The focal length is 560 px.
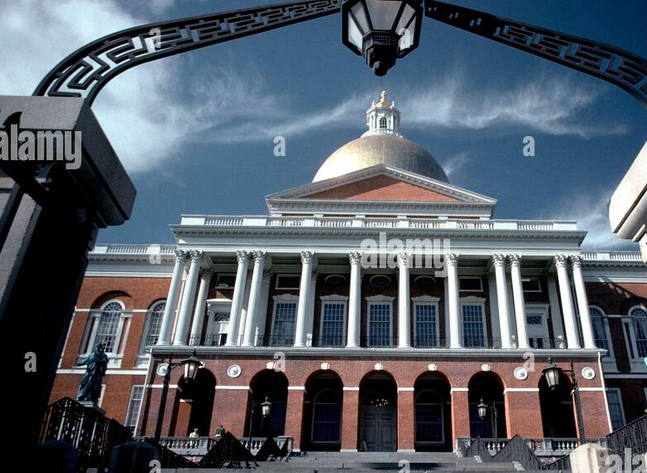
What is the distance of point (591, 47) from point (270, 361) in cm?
2814

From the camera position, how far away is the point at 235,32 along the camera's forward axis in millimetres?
4437

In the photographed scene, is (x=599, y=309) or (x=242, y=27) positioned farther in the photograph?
(x=599, y=309)

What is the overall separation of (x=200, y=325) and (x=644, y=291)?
28.5 metres

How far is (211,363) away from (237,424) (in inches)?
144

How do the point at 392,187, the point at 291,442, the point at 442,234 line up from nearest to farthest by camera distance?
the point at 291,442
the point at 442,234
the point at 392,187

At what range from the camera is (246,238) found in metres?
35.3

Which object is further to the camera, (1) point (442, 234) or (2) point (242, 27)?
(1) point (442, 234)

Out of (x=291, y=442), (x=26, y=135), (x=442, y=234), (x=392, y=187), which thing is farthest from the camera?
(x=392, y=187)

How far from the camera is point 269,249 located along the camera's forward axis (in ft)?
114

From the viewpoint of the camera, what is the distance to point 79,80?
4.05 meters

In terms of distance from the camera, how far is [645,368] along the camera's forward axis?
3160 centimetres

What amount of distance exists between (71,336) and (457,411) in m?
24.2

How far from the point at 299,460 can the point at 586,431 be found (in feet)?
50.3

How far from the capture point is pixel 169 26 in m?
4.37

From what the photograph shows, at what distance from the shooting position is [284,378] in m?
31.3

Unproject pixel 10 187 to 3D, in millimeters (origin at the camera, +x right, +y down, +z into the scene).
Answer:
(-1815, -270, 3642)

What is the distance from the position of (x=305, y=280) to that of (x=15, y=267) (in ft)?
101

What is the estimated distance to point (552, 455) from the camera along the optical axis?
70.6ft

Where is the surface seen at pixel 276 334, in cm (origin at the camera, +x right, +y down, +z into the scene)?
(-278, 607, 3447)

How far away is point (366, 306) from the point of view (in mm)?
35295

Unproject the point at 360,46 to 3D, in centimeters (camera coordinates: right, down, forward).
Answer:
(28, -131, 405)

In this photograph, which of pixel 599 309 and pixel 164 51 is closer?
pixel 164 51
